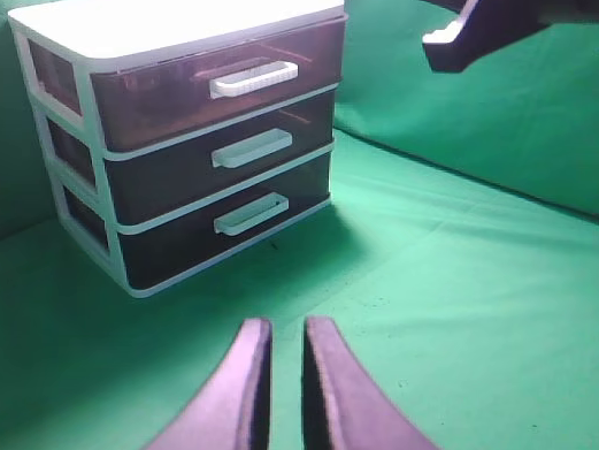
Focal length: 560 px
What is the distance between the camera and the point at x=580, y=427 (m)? I'd estimate 0.547 m.
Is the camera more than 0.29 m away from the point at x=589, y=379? yes
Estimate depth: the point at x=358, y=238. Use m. Close to 0.791 m.
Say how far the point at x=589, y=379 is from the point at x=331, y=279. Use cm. My estimate is 29.5 cm.
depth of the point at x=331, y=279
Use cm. Looks like 71.8 cm.
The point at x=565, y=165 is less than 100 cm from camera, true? yes
